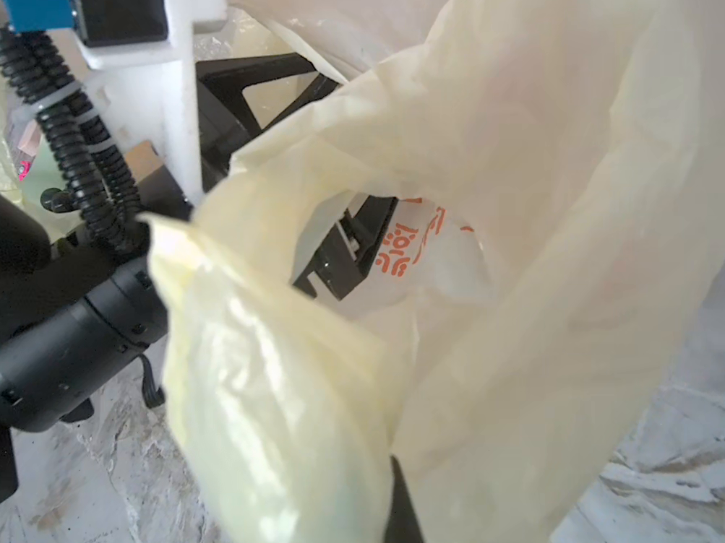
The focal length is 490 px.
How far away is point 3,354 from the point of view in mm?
172

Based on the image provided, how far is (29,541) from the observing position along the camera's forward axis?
45.2 cm

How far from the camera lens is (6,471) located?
0.640ft

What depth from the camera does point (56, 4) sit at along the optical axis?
0.436ft

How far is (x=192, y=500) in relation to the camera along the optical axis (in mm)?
375

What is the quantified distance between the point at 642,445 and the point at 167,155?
0.820 feet

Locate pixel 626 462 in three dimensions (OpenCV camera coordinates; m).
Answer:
(0.130, 0.086, 0.248)

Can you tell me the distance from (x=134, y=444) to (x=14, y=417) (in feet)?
0.820

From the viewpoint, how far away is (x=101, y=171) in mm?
171

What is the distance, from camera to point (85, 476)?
43.5cm

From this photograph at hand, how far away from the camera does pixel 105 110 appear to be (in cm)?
16.9

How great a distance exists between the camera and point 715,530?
227mm

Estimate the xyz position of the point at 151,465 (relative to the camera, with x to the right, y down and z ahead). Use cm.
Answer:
(-16.4, 13.7, 40.1)

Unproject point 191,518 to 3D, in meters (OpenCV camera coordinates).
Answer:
(-0.121, 0.161, 0.371)

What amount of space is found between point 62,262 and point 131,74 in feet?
0.213
